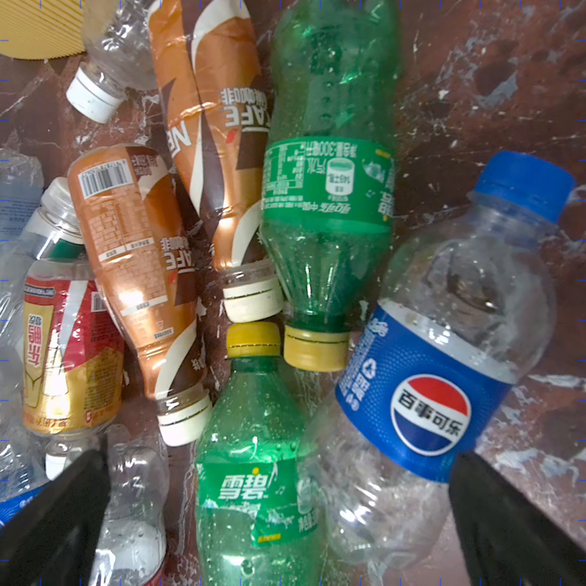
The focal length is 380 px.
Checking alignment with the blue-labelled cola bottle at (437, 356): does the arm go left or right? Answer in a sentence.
Horizontally, the blue-labelled cola bottle at (437, 356) is offset from the gripper to the right.
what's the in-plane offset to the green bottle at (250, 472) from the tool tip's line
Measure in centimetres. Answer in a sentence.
You point straight at the green bottle at (250, 472) after moving 0.9 centimeters to the left and 7.4 centimeters down.
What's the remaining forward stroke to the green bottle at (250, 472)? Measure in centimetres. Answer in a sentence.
Projected onto the approach axis, the distance from the fingertips to the green bottle at (250, 472) comes to 5.1 centimeters.
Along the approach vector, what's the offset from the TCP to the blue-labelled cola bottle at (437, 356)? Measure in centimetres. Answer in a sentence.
Projected onto the approach axis, the distance from the fingertips to the blue-labelled cola bottle at (437, 356) comes to 4.0 centimeters.
